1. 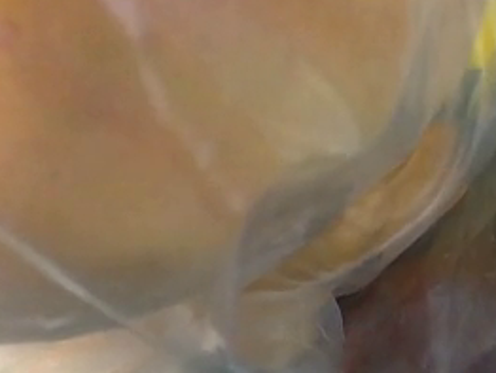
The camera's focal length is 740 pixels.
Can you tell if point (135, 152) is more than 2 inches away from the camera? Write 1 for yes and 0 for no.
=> 1
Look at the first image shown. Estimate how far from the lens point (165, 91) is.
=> approximately 4 inches
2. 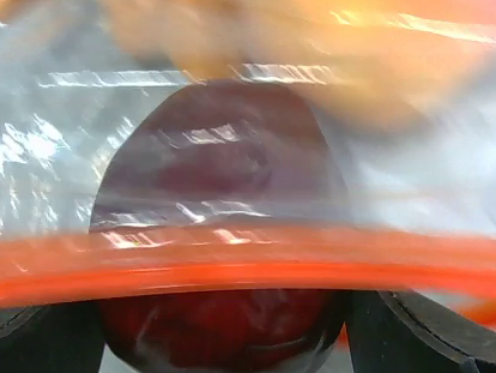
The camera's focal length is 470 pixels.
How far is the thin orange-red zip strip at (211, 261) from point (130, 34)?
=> approximately 5 inches
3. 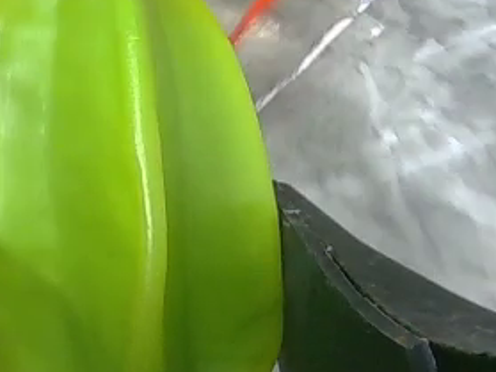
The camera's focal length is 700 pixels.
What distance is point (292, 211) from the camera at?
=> approximately 5 inches
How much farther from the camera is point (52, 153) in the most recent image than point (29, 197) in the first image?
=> 1 inch
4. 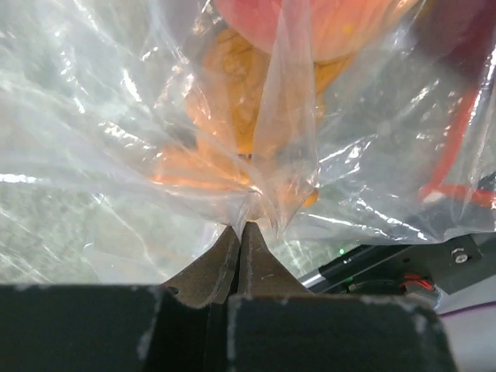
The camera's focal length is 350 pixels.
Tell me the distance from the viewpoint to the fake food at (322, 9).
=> approximately 6 inches
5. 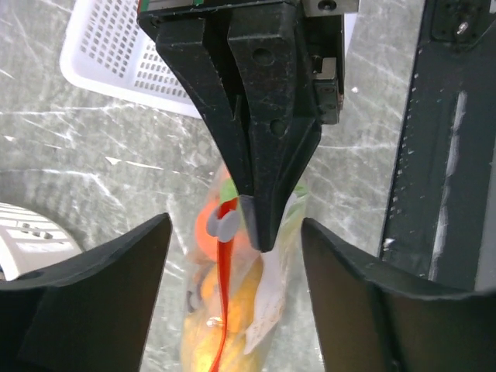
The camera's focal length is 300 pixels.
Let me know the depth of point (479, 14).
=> approximately 16 inches
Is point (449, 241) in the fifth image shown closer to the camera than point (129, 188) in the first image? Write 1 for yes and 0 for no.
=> 0
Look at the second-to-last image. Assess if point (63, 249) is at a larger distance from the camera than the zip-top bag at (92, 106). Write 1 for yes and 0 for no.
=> 1
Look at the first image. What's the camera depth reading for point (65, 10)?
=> approximately 3 inches
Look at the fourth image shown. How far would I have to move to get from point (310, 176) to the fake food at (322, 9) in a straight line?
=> approximately 4 inches
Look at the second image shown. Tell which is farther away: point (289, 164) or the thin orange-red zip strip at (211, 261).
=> point (289, 164)
